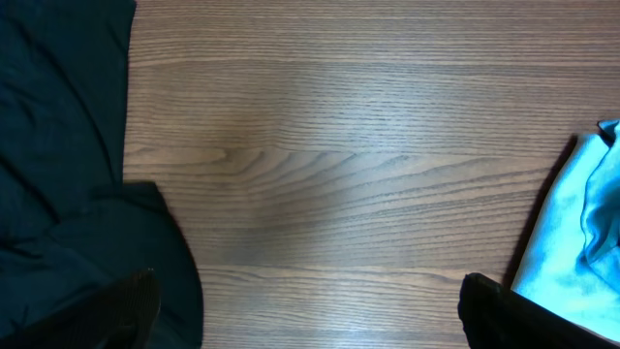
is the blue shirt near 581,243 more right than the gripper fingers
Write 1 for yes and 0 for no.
1

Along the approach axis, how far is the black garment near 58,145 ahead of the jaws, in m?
0.219 m

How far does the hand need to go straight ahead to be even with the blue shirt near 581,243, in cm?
18.3 cm

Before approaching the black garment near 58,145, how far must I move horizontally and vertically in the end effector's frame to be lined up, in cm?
left by 25.1 cm; down by 3.8 cm

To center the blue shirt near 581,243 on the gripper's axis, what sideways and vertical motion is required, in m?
right by 0.275 m; down by 0.129 m

